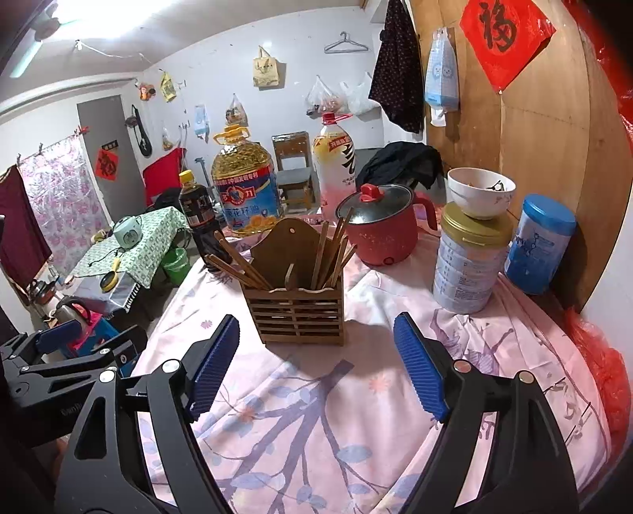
Roughly how far is point <455, 214> from point <239, 146> in the actual scene?
(a) 990 mm (b) 503 mm
(b) 503 mm
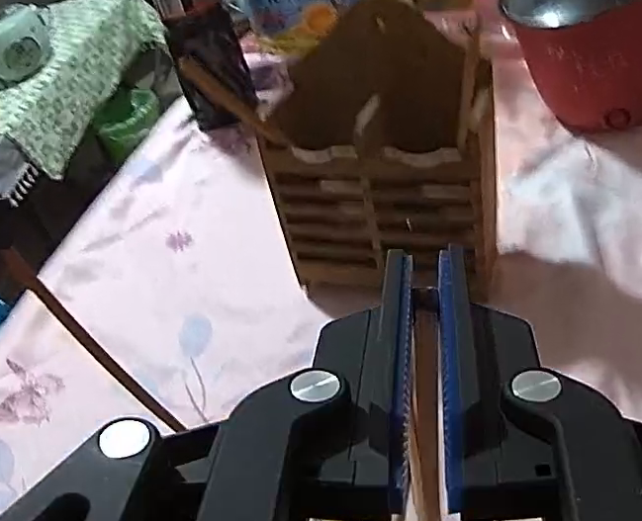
Roughly how far is point <230, 158> from point <130, 123> in the actual scene?
(a) 1435 mm (b) 2837 mm
(a) 1435 mm
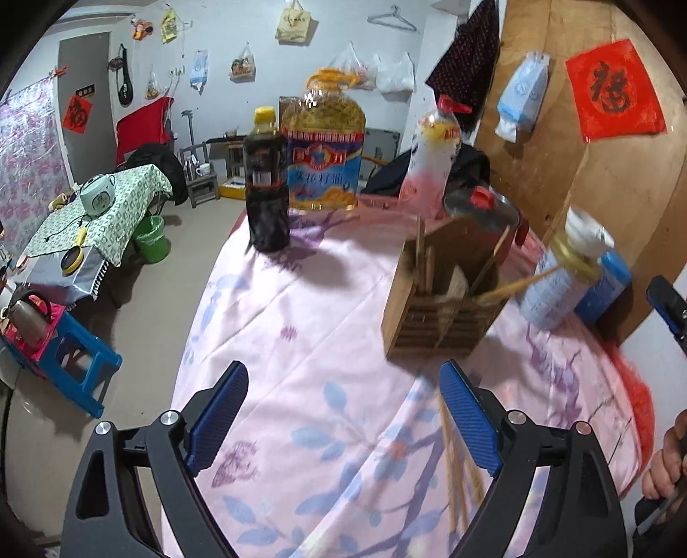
Roughly how far is point <208, 426> from point <178, 359> in the actual scene?
(a) 1264 mm (b) 620 mm
(a) 1264 mm
